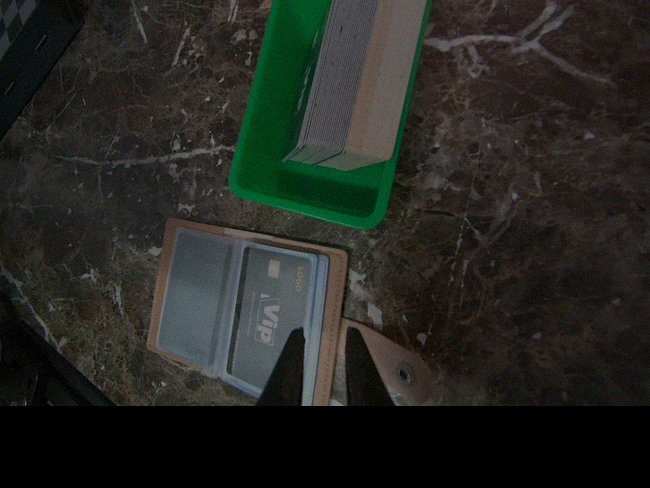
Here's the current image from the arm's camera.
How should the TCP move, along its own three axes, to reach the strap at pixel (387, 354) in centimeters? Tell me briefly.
Move 3.8 cm right, 4.0 cm down and 2.0 cm forward.

